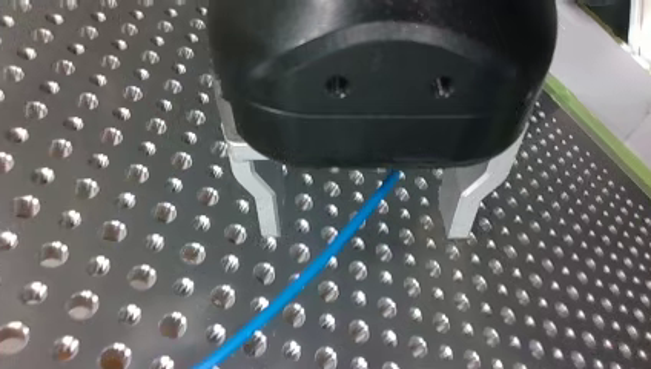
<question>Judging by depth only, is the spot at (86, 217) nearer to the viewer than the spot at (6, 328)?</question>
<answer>No</answer>
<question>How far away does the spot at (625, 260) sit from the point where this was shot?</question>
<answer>32.0 centimeters, roughly.</answer>
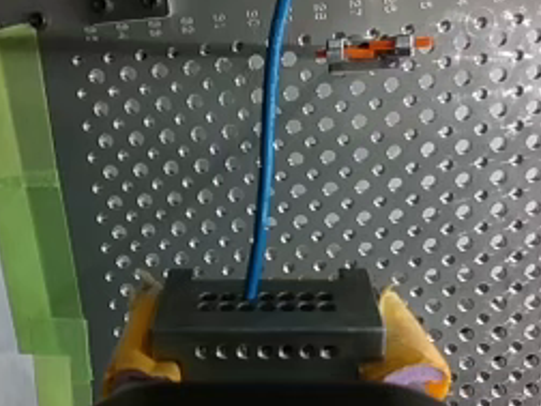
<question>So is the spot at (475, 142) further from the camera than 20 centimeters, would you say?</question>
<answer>Yes</answer>
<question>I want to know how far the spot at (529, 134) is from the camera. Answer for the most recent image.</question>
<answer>Its depth is about 38.7 centimeters.</answer>
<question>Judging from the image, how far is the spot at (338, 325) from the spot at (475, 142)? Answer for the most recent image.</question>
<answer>Straight line: 30.4 centimeters.</answer>
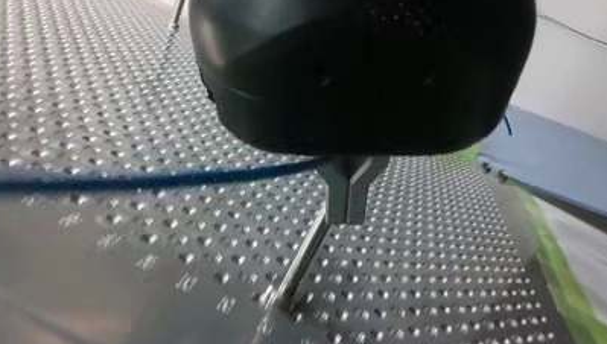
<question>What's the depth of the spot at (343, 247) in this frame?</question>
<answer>The depth is 29.9 centimeters.</answer>
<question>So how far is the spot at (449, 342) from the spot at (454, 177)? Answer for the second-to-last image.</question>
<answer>I'd say 10.9 centimeters.</answer>
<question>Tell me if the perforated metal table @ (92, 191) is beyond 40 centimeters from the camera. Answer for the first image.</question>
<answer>No</answer>
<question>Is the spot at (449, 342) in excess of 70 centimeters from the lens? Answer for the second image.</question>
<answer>No</answer>
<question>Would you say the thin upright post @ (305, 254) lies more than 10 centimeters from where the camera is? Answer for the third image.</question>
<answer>Yes</answer>
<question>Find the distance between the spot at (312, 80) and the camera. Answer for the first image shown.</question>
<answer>7.6 centimeters from the camera.</answer>
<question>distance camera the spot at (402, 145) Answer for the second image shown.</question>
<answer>Approximately 39.5 centimeters.</answer>
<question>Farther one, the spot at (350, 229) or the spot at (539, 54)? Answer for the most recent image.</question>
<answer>Looks like the spot at (539, 54).</answer>
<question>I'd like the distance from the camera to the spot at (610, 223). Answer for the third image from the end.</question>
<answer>About 34.2 centimeters from the camera.</answer>
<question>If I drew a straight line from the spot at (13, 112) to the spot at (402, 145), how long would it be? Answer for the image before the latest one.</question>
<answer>Straight line: 24.5 centimeters.</answer>
